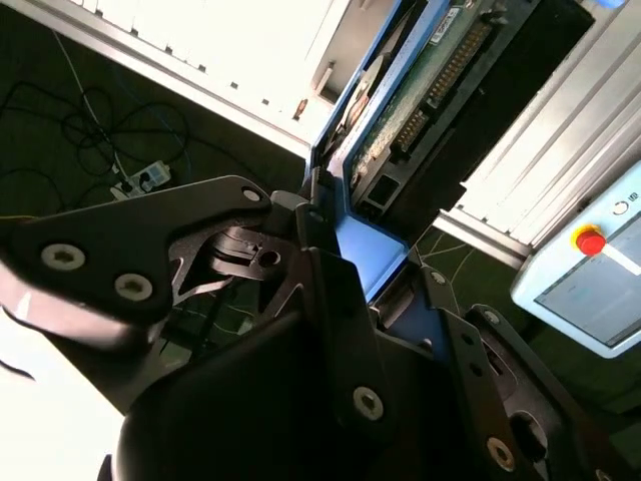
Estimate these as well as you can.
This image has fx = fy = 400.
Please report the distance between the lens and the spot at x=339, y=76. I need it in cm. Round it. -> 44 cm
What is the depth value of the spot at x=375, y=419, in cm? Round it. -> 6 cm
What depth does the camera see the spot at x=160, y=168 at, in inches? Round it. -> 54 in
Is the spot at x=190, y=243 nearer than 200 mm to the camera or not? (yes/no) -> yes
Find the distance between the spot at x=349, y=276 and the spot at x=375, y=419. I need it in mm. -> 37 mm
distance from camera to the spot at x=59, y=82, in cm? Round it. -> 124 cm
